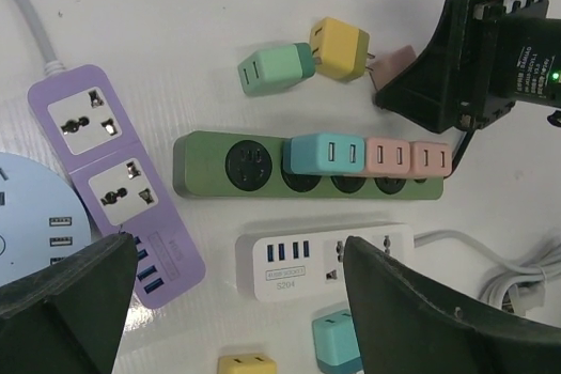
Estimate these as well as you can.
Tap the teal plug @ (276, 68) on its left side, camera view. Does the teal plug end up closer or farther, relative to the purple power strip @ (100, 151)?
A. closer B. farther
B. farther
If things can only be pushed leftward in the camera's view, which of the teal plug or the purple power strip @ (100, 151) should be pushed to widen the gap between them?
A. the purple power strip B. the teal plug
A. the purple power strip
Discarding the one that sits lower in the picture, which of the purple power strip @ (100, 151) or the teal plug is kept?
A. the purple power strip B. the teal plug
B. the teal plug
